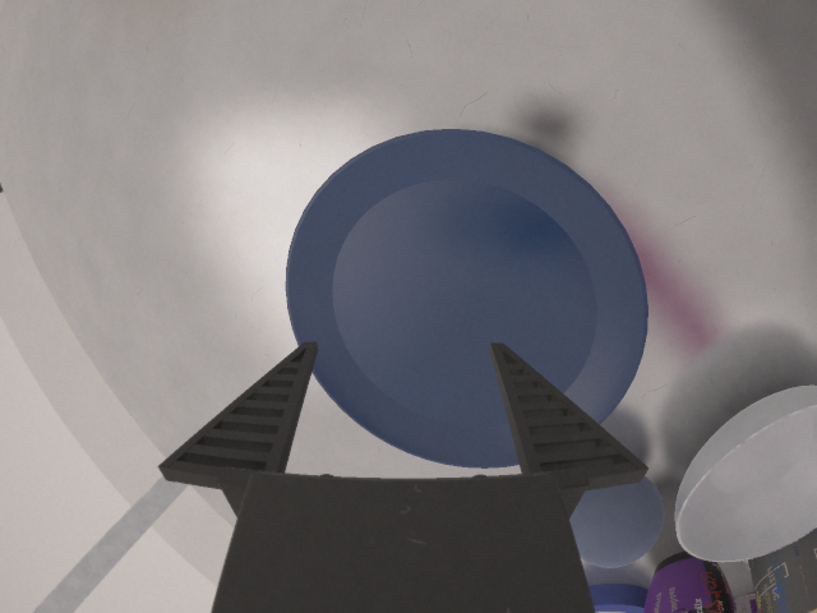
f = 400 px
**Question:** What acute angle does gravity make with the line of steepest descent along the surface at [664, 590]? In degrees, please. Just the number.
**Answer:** 11

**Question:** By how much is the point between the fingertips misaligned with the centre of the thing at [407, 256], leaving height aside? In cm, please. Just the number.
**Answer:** 2.4

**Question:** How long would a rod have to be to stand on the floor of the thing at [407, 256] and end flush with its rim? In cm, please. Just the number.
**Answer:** 1.4

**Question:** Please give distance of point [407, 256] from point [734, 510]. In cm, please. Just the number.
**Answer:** 30.4

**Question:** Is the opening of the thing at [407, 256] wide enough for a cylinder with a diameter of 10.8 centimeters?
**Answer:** yep

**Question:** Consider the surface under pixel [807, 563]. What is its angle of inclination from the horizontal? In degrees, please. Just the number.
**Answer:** 90

